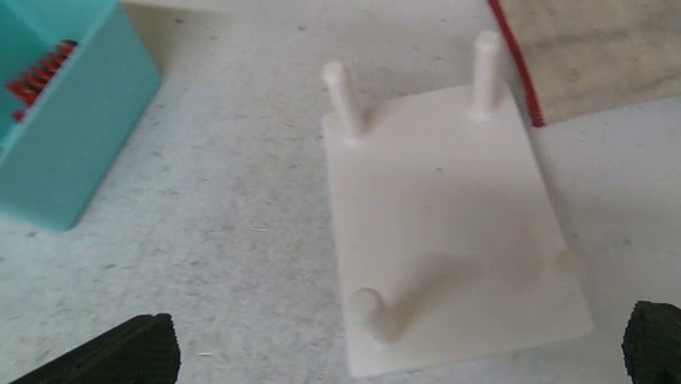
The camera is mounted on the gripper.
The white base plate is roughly twelve centimetres across.
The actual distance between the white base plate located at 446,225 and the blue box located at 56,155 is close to twenty-four centimetres.
